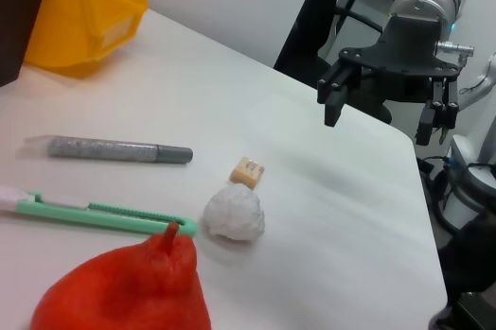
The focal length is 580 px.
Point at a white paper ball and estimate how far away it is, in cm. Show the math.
Pixel: (234, 216)
Endpoints: (203, 212), (263, 212)
Span in pixels = 263 - 203 = 60 px
Real span ≈ 4.2 cm
Distance from the camera = focal length * real span / span in pixels = 580 * 4.2 / 60 = 40.6 cm
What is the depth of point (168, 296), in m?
0.247
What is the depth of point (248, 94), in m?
0.704
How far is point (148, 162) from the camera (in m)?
0.462
